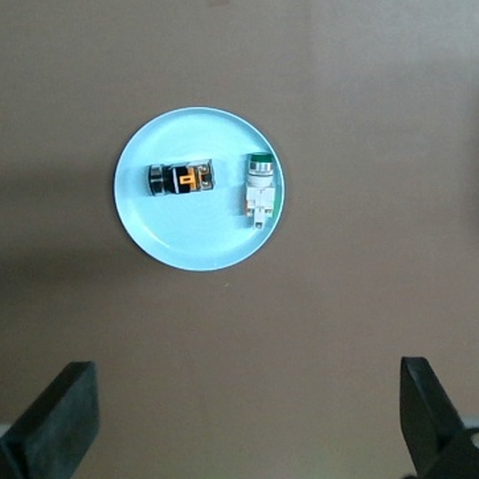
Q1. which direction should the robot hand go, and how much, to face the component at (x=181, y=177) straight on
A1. left 3.9 inches, up 1.1 inches

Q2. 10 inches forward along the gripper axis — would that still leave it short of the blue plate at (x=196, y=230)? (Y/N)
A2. Y

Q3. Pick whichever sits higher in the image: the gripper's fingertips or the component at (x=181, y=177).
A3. the component at (x=181, y=177)

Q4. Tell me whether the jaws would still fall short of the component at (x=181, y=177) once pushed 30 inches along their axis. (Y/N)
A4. N

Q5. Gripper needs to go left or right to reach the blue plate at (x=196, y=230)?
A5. left

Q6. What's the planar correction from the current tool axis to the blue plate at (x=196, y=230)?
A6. left 3.6 inches, down 1.5 inches

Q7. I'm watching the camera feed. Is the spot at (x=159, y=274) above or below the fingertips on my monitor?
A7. above

